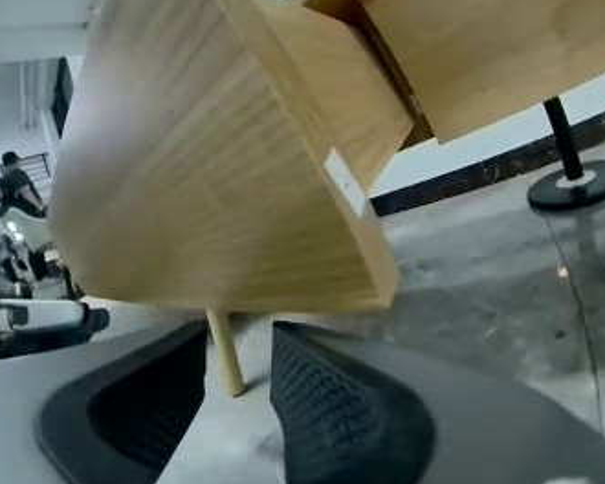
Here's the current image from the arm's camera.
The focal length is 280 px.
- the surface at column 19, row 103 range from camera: 398.4 centimeters.
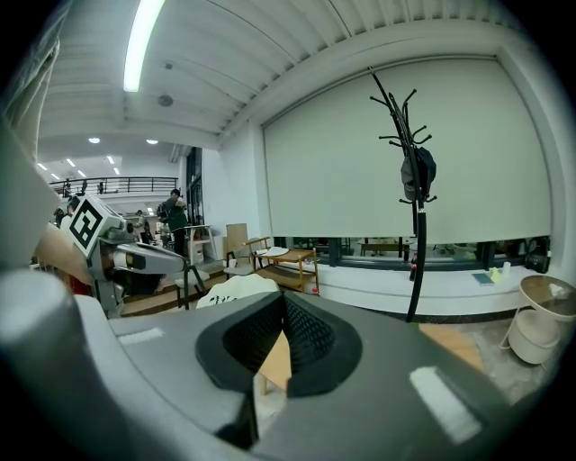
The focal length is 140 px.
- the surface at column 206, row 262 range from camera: 239.1 centimeters.
